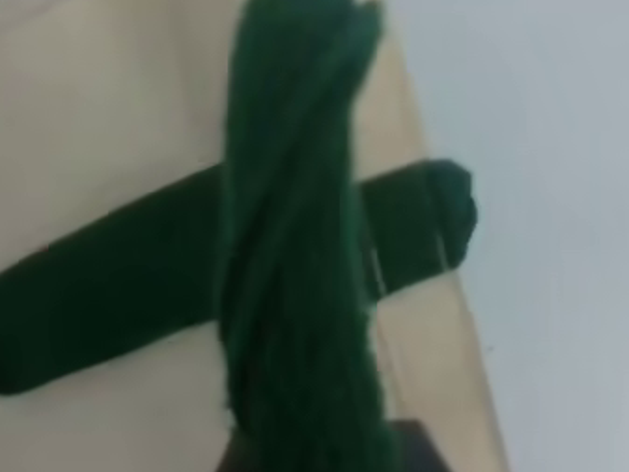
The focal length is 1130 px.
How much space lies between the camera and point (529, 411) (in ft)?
1.50

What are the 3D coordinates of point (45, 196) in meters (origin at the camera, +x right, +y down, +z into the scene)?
(-0.106, -0.015, 0.446)

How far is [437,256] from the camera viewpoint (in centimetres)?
45.6

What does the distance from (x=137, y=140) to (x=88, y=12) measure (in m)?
0.06

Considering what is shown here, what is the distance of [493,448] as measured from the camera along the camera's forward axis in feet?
1.48

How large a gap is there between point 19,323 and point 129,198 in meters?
0.06

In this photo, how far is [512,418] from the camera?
456 millimetres

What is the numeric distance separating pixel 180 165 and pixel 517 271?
5.66 inches

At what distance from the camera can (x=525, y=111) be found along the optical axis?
475 mm

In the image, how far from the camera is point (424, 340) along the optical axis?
0.45 meters

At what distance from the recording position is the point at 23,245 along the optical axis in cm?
44.3

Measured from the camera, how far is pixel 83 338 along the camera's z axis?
1.427ft

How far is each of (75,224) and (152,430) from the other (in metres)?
0.09

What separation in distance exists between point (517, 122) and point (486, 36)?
0.04 meters

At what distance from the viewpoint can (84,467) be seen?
0.43m

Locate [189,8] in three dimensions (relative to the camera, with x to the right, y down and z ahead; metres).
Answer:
(-0.051, -0.093, 0.463)

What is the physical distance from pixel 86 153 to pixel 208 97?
0.05 m

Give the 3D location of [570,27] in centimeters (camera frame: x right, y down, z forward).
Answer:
(10.8, -8.8, 48.2)
